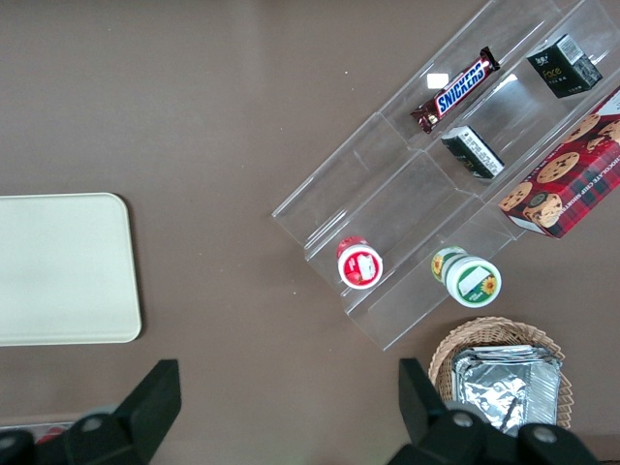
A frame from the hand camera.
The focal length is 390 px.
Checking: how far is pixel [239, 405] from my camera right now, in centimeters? About 67.7 cm.
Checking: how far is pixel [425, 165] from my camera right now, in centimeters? About 59.8 cm.
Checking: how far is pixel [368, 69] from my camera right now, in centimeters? About 57.8 cm.
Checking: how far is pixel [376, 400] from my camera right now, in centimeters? About 66.8 cm.
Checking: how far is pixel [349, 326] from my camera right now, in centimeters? About 64.8 cm.
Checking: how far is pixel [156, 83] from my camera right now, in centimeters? About 58.8 cm.
